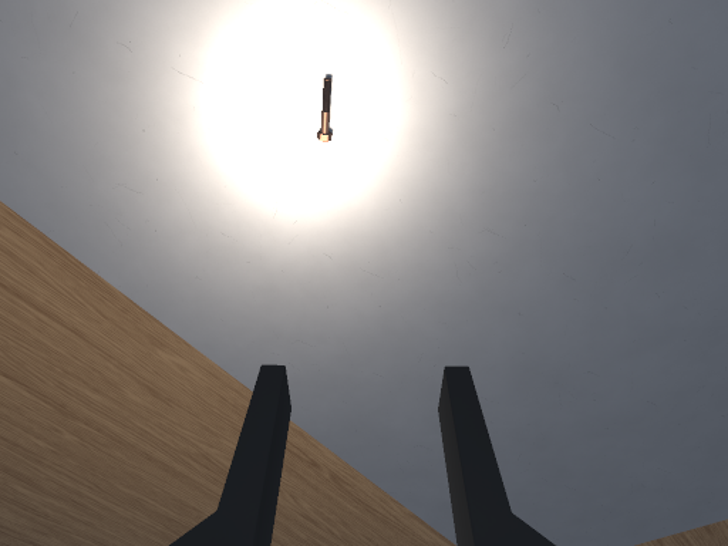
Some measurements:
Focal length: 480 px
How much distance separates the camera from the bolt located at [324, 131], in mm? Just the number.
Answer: 338
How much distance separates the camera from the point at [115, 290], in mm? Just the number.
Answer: 1247
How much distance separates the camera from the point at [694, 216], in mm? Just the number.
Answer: 379
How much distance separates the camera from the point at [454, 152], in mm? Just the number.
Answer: 353
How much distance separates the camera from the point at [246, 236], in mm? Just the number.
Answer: 399
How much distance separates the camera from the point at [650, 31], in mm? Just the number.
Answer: 304
